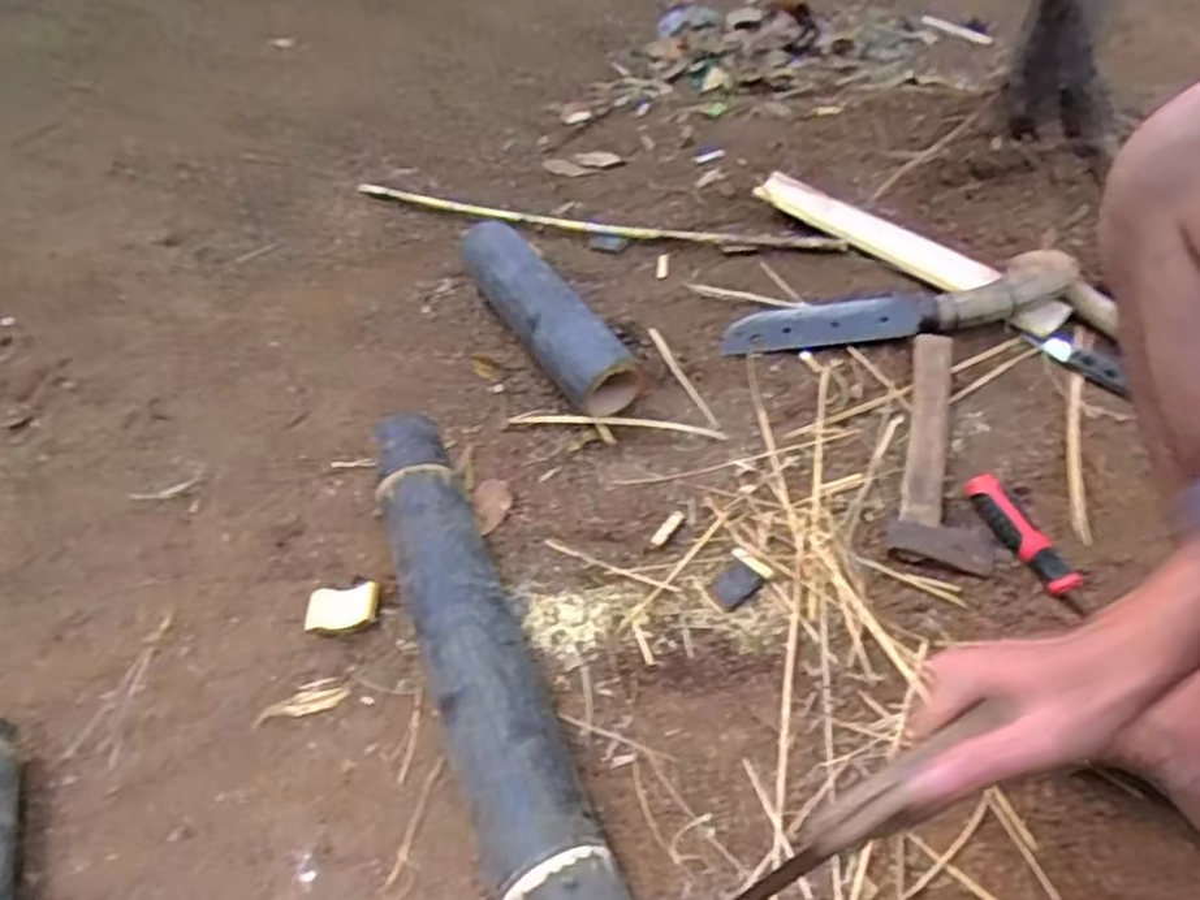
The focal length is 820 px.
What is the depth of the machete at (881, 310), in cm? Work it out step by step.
Endpoints: (723, 351), (1079, 272)
True size ≈ 40.7 cm
Apparent size = √((1079 − 723)² + (351 − 272)²) = 365 px
Depth = focal length × true size ÷ apparent size = 820 × 40.7 ÷ 365 = 91.4 cm
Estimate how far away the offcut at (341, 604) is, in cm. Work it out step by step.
Endpoints: (305, 615), (378, 603)
True size ≈ 6.7 cm
Apparent size = √((378 − 305)² + (615 − 603)²) = 74 px
Depth = focal length × true size ÷ apparent size = 820 × 6.7 ÷ 74 = 74.2 cm
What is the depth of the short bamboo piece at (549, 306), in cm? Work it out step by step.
Endpoints: (469, 227), (627, 407)
True size ≈ 28.1 cm
Apparent size = √((627 − 469)² + (407 − 227)²) = 240 px
Depth = focal length × true size ÷ apparent size = 820 × 28.1 ÷ 240 = 96.0 cm
